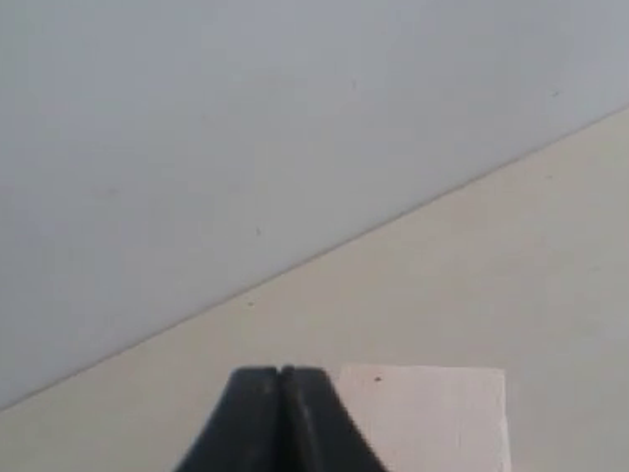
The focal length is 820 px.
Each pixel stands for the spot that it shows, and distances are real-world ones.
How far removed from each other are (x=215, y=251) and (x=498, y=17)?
241 mm

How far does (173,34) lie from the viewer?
44.1cm

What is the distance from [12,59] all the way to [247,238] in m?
0.201

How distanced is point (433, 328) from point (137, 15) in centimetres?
26.0

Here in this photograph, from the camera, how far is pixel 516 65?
0.570 meters

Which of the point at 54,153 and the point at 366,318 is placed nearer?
the point at 54,153

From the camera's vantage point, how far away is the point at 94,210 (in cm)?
48.4

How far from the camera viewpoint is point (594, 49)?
59.4 cm

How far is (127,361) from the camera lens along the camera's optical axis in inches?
21.58

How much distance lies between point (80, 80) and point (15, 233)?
102mm

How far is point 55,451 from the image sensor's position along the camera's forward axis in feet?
1.657

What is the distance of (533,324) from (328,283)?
0.452ft

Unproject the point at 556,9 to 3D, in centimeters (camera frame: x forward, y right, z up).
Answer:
(55.5, 16.2, 15.2)

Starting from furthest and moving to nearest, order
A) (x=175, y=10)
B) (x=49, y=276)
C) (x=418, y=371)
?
1. (x=49, y=276)
2. (x=175, y=10)
3. (x=418, y=371)

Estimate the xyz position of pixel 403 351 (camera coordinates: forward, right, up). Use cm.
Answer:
(51.1, 5.5, -7.1)

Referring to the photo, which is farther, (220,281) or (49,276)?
(220,281)

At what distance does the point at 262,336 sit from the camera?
1.778ft

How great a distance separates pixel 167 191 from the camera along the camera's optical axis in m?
0.501

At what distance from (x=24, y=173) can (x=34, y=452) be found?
0.179m

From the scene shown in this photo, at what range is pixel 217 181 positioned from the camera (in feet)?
1.684

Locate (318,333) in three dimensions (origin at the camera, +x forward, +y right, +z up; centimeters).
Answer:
(53.4, 0.3, -6.3)

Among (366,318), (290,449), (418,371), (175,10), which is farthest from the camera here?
(366,318)

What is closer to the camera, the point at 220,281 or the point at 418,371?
the point at 418,371
